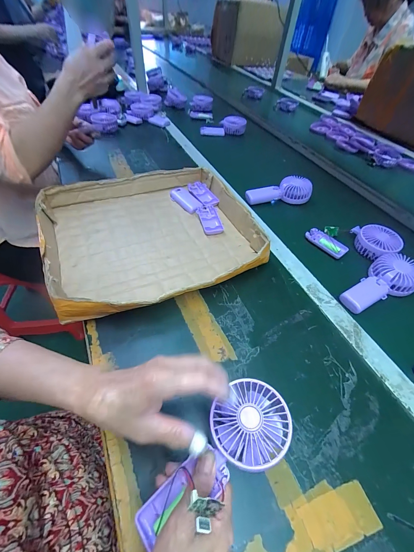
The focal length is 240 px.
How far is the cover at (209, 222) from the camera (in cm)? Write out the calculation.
Edge pixels: (204, 206), (215, 235)
True size ≈ 7.4 cm
Apparent size = sqrt((215 - 204)^2 + (235 - 206)^2) = 31 px
Depth = focal length * true size / apparent size = 240 * 7.4 / 31 = 57.3 cm
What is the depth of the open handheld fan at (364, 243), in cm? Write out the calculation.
Edge pixels: (306, 238), (402, 239)
True size ≈ 21.9 cm
Apparent size = sqrt((402 - 306)^2 + (239 - 238)^2) = 96 px
Depth = focal length * true size / apparent size = 240 * 21.9 / 96 = 54.8 cm
